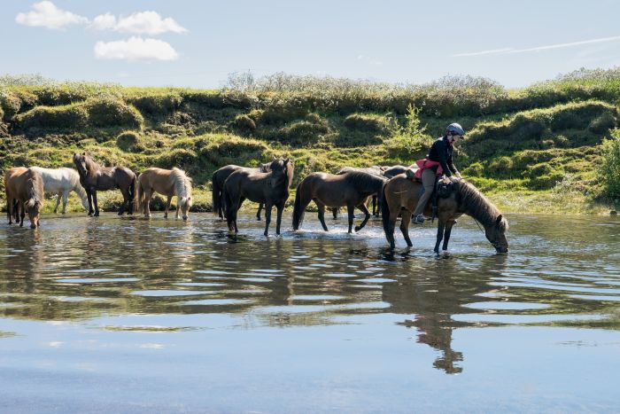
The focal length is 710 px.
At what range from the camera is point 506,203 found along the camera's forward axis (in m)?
35.6

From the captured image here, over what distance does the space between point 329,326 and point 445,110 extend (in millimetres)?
50364

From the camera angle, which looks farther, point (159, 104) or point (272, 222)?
point (159, 104)

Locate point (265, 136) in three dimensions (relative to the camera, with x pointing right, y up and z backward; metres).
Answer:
(-3.28, 5.13, -51.69)

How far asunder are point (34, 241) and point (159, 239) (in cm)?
296

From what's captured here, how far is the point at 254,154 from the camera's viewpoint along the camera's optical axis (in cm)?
4531

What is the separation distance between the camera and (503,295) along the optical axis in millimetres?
9203

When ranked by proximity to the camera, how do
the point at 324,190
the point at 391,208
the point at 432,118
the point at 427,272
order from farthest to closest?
the point at 432,118 → the point at 324,190 → the point at 391,208 → the point at 427,272

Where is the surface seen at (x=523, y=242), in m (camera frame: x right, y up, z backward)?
(5.29, -0.88, -17.44)

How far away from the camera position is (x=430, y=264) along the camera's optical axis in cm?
1273

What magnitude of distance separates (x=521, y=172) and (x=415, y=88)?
19560 mm

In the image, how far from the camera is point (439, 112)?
5541cm

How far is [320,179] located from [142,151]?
3024 cm

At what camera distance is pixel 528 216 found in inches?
1152

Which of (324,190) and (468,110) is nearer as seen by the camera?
(324,190)

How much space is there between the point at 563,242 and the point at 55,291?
41.7ft

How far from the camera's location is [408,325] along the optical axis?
23.1 feet

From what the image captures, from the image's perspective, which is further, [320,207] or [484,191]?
[484,191]

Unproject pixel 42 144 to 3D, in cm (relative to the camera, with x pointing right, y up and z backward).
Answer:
(-1804, 423, -4747)

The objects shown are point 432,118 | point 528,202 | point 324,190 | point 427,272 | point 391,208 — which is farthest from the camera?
point 432,118

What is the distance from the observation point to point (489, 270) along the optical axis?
11883mm

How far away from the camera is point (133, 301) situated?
8.47m

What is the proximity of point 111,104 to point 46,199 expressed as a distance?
718 inches
